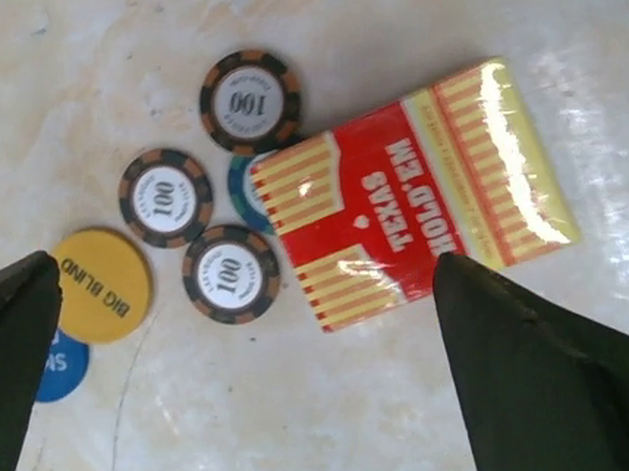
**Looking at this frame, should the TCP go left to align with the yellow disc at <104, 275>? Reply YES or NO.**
YES.

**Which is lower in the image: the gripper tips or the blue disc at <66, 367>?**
The blue disc at <66, 367>.

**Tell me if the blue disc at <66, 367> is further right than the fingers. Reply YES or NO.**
NO.

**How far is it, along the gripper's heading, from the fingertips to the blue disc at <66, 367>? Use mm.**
33 millimetres.

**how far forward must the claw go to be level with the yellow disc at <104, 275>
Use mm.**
58 millimetres.

